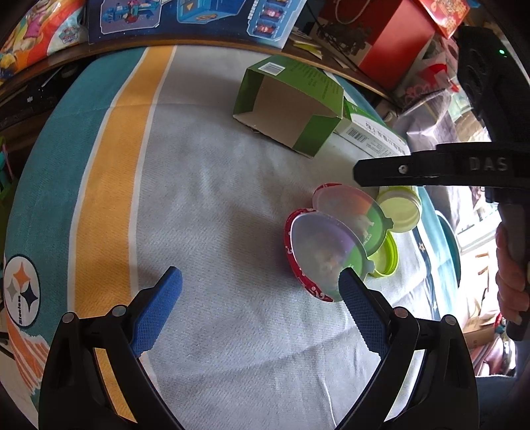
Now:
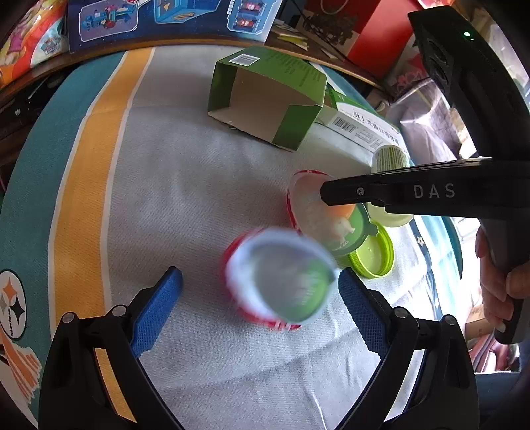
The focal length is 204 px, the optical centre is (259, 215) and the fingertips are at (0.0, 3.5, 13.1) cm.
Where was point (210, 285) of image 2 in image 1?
[237, 276]
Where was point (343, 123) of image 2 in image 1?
[355, 134]
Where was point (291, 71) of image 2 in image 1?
[314, 82]
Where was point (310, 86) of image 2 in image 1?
[331, 99]
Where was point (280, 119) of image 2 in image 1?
[302, 127]
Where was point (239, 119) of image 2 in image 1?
[263, 124]
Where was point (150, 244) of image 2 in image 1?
[180, 235]
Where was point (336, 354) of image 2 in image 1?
[345, 345]
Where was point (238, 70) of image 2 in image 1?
[265, 78]
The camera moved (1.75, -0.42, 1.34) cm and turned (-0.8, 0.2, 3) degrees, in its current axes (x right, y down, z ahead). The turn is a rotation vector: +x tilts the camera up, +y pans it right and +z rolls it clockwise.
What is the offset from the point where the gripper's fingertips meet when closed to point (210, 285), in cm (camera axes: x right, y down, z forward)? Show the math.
Match in image 1: (237, 276)
Lens distortion: small
With the camera's turn undone = (237, 276) rotated by (0.8, -0.2, -3) degrees = (240, 274)
Parallax in x = 240 - 210 = 30 px
Pixels from centre = 240 - 259 = -19 px
Depth = (focal length × move right - pixels from centre × move ahead) / parallax = (204 × 1.75 - (-19) × 1.34) / 30 = (357 - (-25.46)) / 30 = 382.46 / 30 = 12.7 cm
Right of the camera ≈ -3.2 cm
Down from the camera ≈ 4.7 cm
Offset = (right, down, depth) - fingertips = (-3.2, 4.7, 12.7) - (0.0, 3.5, 13.1) = (-3.2, 1.2, -0.4) cm
If I closed now, would that point be between the fingertips? maybe
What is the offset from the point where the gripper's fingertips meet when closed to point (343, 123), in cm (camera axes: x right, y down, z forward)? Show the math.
Match in image 1: (355, 134)
Lens distortion: too large to triangulate
Depth by eye ≈ 22.1 cm
Right of the camera ≈ 10.5 cm
Down from the camera ≈ -11.4 cm
Offset = (right, down, depth) - fingertips = (10.5, -11.4, 22.1) - (0.0, 3.5, 13.1) = (10.5, -14.9, 9.0) cm
If I closed now, would that point be between the fingertips? no
